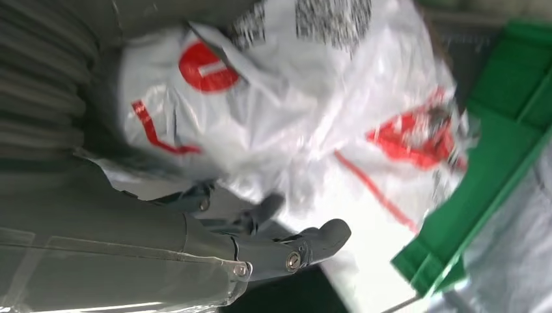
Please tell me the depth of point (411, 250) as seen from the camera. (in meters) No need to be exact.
0.40 m
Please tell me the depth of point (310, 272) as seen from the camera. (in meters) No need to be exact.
0.34 m
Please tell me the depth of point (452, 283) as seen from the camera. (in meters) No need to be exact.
0.40 m
